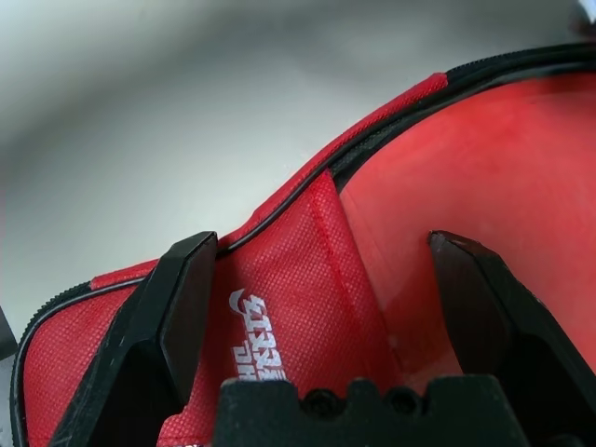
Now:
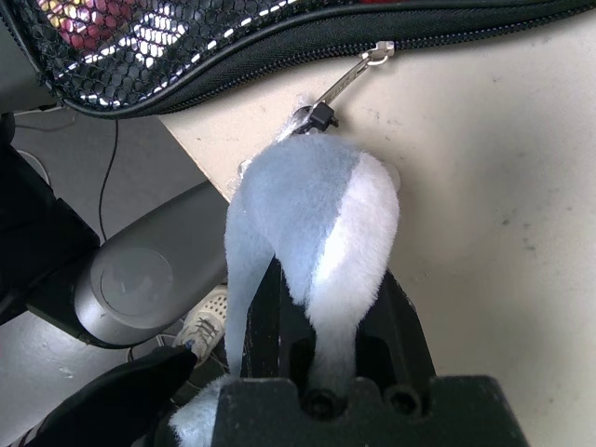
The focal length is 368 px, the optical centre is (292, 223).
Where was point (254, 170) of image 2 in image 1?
out of view
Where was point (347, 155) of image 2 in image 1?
out of view
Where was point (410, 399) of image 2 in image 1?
on the gripper
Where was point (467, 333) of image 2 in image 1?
out of view
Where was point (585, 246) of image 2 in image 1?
out of view
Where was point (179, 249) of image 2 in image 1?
out of view
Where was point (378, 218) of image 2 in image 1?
out of view
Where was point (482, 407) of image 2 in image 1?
on the gripper
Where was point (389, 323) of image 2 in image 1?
on the gripper
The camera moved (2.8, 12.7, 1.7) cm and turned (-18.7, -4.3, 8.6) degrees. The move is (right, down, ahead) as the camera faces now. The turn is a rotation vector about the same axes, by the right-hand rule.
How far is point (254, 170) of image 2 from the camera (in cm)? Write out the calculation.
In image 1: out of view, so can't triangulate
Depth ≈ 11.2 cm
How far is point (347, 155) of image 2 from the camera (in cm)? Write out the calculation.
In image 1: out of view, so can't triangulate
Depth ≈ 10.2 cm
